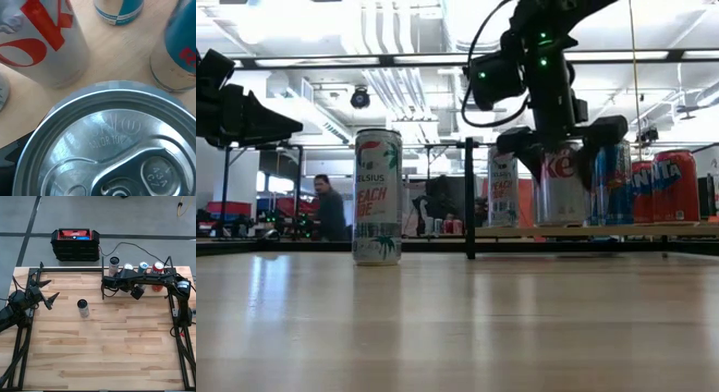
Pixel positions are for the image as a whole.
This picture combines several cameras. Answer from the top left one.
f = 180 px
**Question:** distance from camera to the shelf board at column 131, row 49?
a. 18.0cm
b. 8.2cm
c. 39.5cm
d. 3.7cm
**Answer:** a

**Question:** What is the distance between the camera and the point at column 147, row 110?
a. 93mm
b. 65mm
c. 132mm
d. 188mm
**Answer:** b

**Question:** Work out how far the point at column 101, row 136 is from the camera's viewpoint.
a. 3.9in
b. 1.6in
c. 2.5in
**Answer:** c

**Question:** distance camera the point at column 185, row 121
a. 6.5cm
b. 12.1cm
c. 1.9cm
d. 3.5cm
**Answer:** a

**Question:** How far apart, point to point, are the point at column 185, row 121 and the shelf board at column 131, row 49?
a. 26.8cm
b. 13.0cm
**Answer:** b

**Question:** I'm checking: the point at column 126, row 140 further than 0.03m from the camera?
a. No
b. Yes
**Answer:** b

